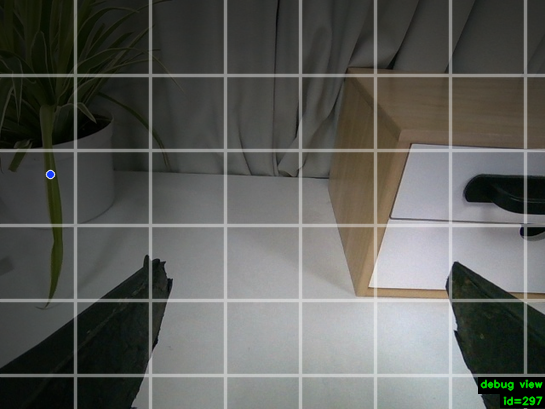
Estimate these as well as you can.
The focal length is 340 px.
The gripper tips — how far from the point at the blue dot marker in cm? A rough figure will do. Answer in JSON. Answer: {"result_cm": 36}
